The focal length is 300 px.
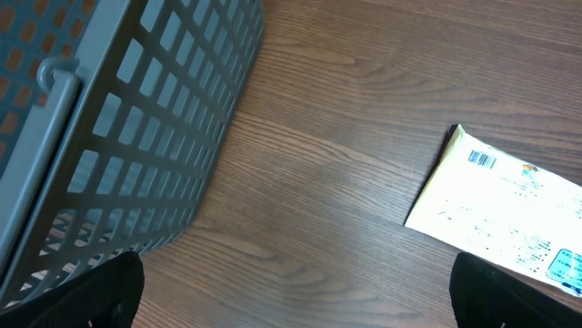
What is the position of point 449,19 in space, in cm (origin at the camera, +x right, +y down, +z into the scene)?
(21.4, -19.7, 39.8)

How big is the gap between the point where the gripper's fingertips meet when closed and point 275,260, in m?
0.296

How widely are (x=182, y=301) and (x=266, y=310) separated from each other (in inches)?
4.49

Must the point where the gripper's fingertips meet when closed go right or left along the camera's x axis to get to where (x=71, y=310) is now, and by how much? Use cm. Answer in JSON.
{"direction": "left", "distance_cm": 4.7}

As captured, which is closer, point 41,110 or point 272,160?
point 41,110

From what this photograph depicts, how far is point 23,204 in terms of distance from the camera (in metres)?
0.129

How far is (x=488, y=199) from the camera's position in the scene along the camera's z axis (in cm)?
34.8

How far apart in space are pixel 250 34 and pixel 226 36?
0.235 feet

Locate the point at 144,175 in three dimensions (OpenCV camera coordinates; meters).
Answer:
(-0.118, 0.008, 0.235)

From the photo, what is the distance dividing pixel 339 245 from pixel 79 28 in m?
0.455

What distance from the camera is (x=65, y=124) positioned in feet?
0.452

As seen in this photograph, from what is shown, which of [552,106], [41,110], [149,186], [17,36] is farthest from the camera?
[552,106]

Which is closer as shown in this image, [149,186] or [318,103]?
[149,186]

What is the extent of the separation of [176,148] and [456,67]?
0.360m

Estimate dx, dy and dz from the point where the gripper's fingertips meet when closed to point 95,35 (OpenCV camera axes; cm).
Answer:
(-9.6, -9.8, 5.0)

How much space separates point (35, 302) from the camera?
0.061 metres

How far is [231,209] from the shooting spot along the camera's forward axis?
1.303 ft

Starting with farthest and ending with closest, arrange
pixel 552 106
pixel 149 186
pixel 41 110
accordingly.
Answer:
pixel 552 106, pixel 149 186, pixel 41 110

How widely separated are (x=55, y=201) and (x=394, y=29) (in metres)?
0.421

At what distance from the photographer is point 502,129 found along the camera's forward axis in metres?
0.364

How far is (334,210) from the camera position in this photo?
14.85 inches

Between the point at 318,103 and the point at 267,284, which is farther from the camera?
the point at 318,103

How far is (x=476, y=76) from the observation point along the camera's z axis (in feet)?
1.248

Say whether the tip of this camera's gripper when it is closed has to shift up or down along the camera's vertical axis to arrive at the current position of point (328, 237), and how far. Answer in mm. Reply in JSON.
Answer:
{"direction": "down", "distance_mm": 58}

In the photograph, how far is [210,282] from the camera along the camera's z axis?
1.261ft

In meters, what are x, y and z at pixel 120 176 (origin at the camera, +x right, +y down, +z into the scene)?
(-0.121, 0.008, 0.207)

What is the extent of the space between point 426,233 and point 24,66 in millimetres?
526
